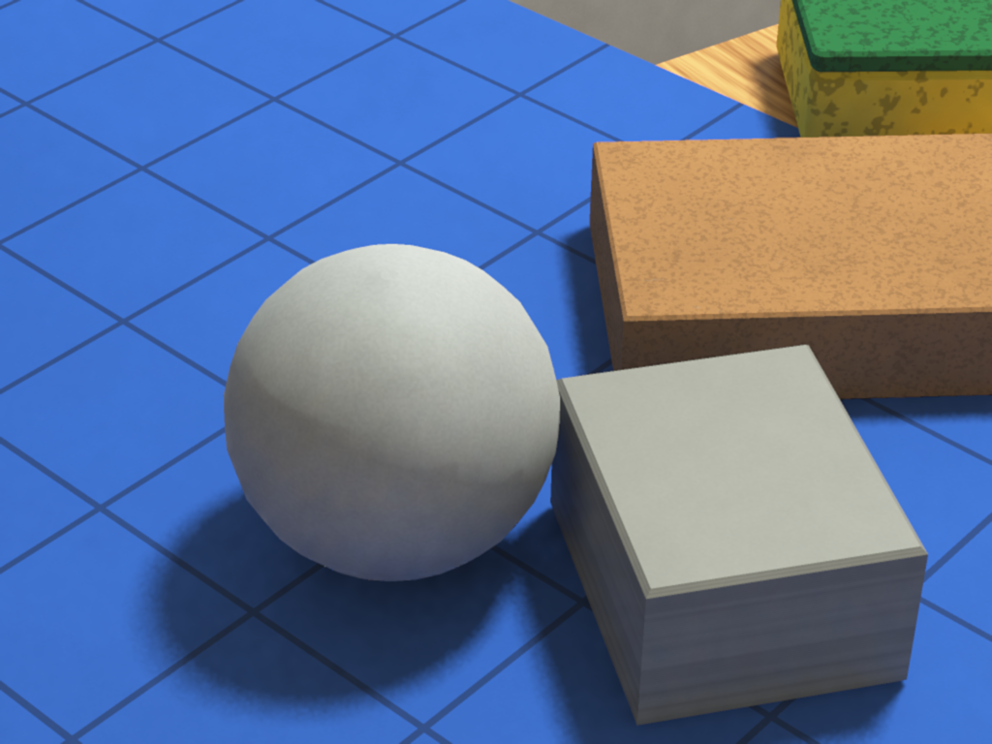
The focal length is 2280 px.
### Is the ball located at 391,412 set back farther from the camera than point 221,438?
No

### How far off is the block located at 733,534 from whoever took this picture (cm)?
About 42.4 centimeters

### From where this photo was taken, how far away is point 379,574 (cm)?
About 44.3 centimeters

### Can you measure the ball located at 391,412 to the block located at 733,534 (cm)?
About 6.7 centimeters

